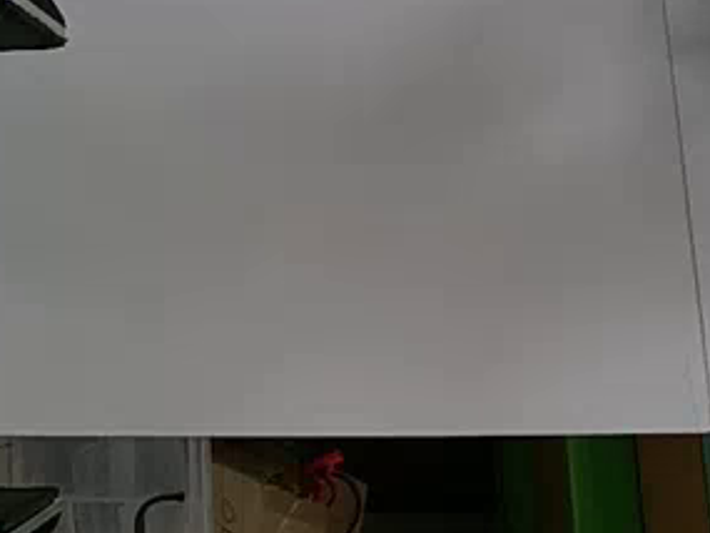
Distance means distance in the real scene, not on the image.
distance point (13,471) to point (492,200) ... 768mm
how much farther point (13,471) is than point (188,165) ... 307mm
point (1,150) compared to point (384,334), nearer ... Point (384,334)
